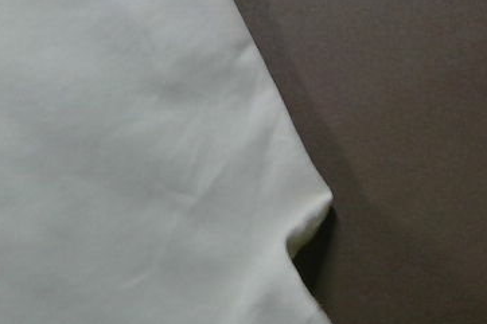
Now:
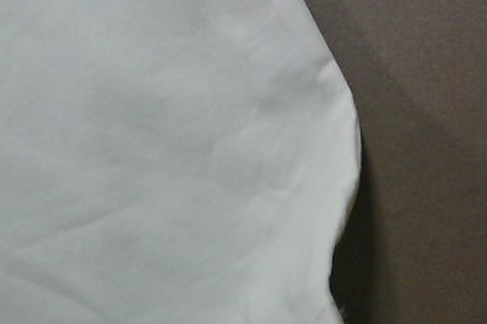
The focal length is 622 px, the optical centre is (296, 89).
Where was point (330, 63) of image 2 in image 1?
[249, 47]
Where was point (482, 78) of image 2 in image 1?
[420, 65]
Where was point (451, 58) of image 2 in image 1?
[385, 41]
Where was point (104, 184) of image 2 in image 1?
out of view
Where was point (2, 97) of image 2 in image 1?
out of view
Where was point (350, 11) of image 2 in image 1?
out of view
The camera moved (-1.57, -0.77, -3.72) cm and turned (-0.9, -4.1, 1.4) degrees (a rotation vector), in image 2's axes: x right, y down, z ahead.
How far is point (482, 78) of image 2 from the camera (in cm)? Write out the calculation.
Match in image 1: (420, 65)
Lens distortion: small
Without the rotation = (420, 65) rotated by (0.9, 4.1, -1.4) degrees = (466, 51)
Parallax in y = 51 - 78 = -27 px
Pixels from centre = 51 - 89 = -38 px
Depth = (focal length * move down - pixels from centre * move ahead) / parallax = (622 * (-0.77) - (-38) * (-3.72)) / (-27) = (-478.94 - 141.36) / (-27) = -620.3 / (-27) = 23.0 cm
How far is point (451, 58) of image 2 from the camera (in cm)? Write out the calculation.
Match in image 1: (385, 41)
Lens distortion: small
Without the rotation = (385, 41) rotated by (0.9, 4.1, -1.4) degrees = (430, 28)
Parallax in y = 28 - 58 = -30 px
Pixels from centre = 28 - 89 = -61 px
Depth = (focal length * move down - pixels from centre * move ahead) / parallax = (622 * (-0.77) - (-61) * (-3.72)) / (-30) = (-478.94 - 226.92) / (-30) = -705.86 / (-30) = 23.5 cm
